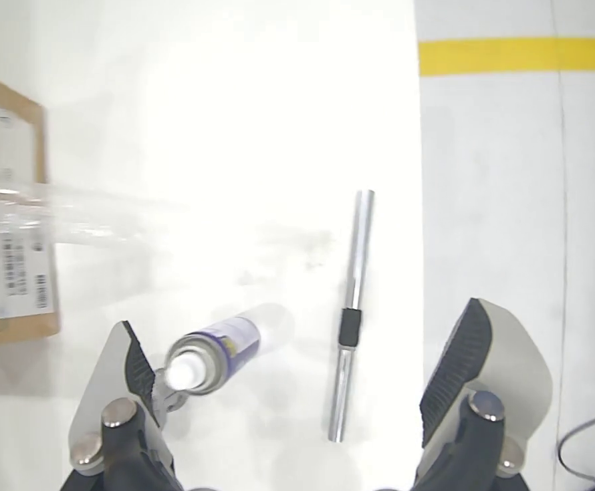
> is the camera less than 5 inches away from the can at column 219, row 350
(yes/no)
no
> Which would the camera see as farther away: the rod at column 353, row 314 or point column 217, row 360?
rod at column 353, row 314
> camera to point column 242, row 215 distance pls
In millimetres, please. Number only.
311
